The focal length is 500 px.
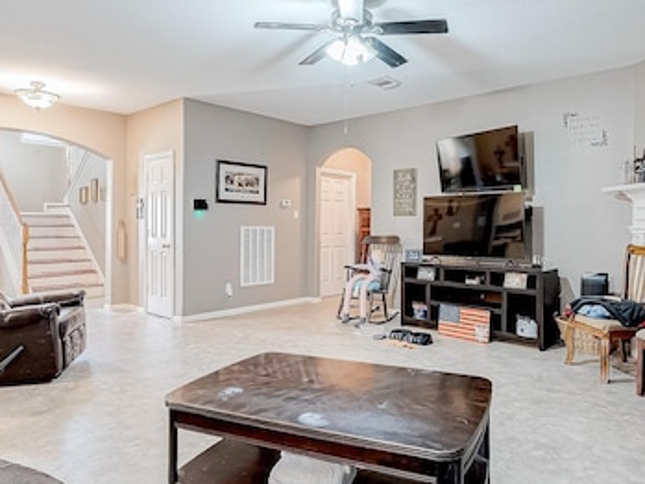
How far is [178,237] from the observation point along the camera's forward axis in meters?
6.12

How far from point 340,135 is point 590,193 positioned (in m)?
3.55

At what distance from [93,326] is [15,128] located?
243cm

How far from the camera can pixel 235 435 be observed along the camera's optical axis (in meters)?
1.87

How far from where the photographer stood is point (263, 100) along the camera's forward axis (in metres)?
6.06

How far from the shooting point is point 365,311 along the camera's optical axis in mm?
5920

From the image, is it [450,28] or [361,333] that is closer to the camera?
[450,28]

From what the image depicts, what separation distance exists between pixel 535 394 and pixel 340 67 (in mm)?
3270

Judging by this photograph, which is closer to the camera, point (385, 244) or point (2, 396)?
point (2, 396)

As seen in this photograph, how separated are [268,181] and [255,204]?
1.30ft

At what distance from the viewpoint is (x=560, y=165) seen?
4948 mm

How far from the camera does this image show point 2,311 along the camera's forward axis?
12.9 ft

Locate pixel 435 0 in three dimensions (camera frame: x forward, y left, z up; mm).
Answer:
(3172, -753, 1593)

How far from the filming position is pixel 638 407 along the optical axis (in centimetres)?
307

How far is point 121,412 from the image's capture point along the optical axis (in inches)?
128

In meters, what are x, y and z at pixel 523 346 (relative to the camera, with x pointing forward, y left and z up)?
(4.71, -1.97, -1.00)

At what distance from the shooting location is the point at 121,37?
4054 mm

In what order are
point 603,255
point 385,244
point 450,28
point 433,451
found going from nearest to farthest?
1. point 433,451
2. point 450,28
3. point 603,255
4. point 385,244

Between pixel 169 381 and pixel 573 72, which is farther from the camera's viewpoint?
pixel 573 72

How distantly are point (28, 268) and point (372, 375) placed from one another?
7.46 metres

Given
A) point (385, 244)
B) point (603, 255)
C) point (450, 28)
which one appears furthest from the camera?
point (385, 244)

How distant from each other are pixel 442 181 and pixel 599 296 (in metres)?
2.15

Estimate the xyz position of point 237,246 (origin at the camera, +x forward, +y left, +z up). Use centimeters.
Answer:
(666, 107, -5)
